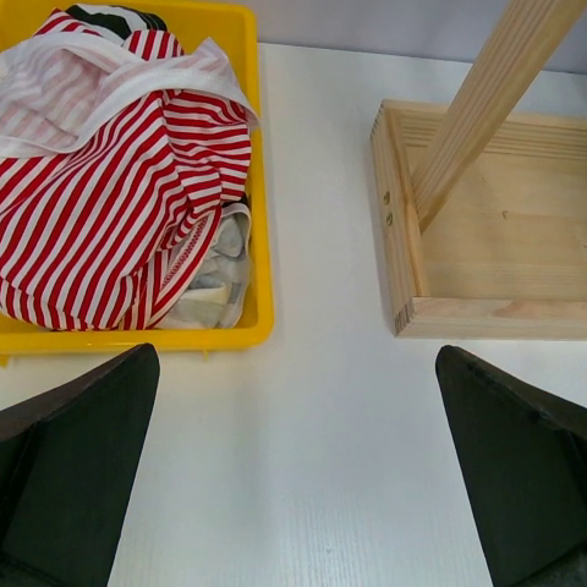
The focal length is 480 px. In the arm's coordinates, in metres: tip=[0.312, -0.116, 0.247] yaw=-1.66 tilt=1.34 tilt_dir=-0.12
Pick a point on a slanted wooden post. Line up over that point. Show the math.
Slanted wooden post: at (532, 27)
Where the gripper would land: (255, 466)
Gap right in the image ≈ 0.127 m
Gap up in the image ≈ 0.205 m
Image right, in the arm's axes = (cos(yaw), sin(yaw)) = (cos(-1.66), sin(-1.66)) = (-0.089, -0.996)
Image up, in the arm's axes = (-sin(yaw), cos(yaw)) = (0.996, -0.089)
Move = gap right × image right + gap up × image up = 0.127 × (-0.089, -0.996) + 0.205 × (0.996, -0.089) = (0.193, -0.145) m
Goal = tip + move = (0.312, -0.116) + (0.193, -0.145) = (0.505, -0.261) m
Length of the move = √(0.193² + (-0.145)²) = 0.241 m
Lined up before the move (within 0.02 m)? 0.241 ≥ 0.02, so no
